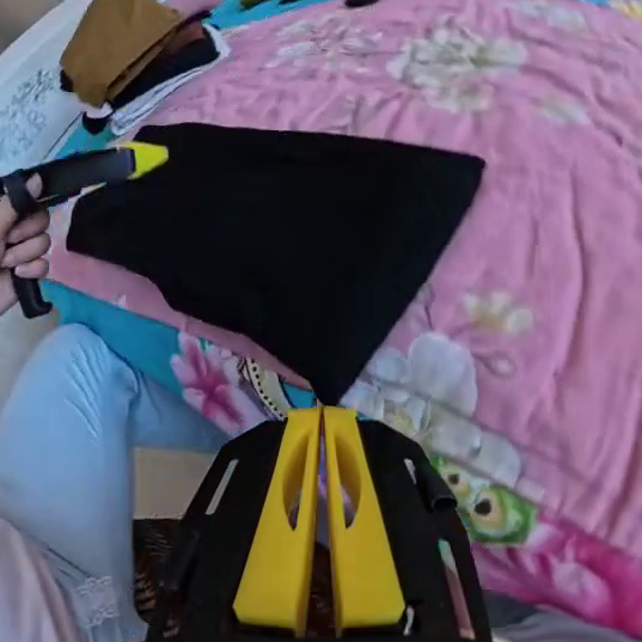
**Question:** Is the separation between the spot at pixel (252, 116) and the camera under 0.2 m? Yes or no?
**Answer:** no

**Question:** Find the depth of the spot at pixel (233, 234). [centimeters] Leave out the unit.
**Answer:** 26.8

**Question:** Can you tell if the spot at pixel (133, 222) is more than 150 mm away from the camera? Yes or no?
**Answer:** yes

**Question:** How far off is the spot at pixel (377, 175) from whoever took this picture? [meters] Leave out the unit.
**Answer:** 0.232

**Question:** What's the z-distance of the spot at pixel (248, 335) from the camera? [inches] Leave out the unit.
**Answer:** 9.3

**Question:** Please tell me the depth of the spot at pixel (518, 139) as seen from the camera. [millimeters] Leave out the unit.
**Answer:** 212

